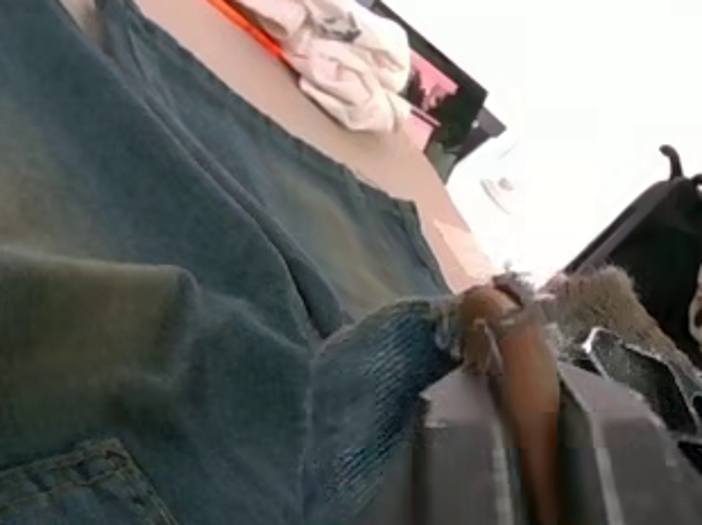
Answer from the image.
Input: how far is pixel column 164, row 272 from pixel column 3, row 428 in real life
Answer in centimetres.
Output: The 3D distance between pixel column 3, row 428 and pixel column 164, row 272 comes to 9.1 centimetres.
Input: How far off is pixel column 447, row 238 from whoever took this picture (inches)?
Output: From where the picture was taken, pixel column 447, row 238 is about 28.0 inches away.
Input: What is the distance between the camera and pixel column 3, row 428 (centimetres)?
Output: The z-distance from the camera to pixel column 3, row 428 is 19.3 centimetres.
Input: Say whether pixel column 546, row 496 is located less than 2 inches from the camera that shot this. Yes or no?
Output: No
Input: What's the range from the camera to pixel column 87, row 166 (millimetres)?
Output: Pixel column 87, row 166 has a depth from the camera of 297 millimetres.
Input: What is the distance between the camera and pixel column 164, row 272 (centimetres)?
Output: In this image, the depth of pixel column 164, row 272 is roughly 27.7 centimetres.
